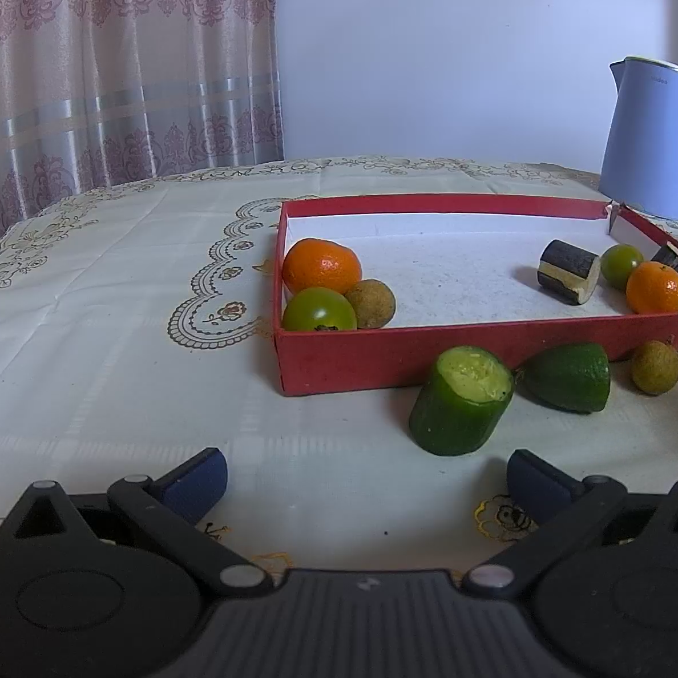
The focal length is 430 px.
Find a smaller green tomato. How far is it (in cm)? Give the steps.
Pixel: (314, 309)
Opposite edges: (285, 309), (353, 309)
Size in the image = 353 - 285 = 68 px
Physical size ≈ 3.1 cm
Depth = focal length * physical size / size in the image = 430 * 3.1 / 68 = 19.6 cm
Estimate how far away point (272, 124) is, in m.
1.191
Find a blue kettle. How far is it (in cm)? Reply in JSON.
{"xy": [650, 168], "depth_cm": 45.2}
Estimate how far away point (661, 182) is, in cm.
45.5
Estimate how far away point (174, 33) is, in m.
0.721
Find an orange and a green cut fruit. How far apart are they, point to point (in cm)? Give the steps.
Orange: pixel (314, 263), depth ≈ 21.9 cm
Green cut fruit: pixel (463, 399), depth ≈ 14.2 cm
Offset in the image plane ≈ 8.7 cm
Depth offset = 21.9 - 14.2 = 7.7 cm
Straight-line distance = sqrt(offset in the image plane^2 + depth offset^2) = sqrt(8.7^2 + 7.7^2) = 11.6 cm
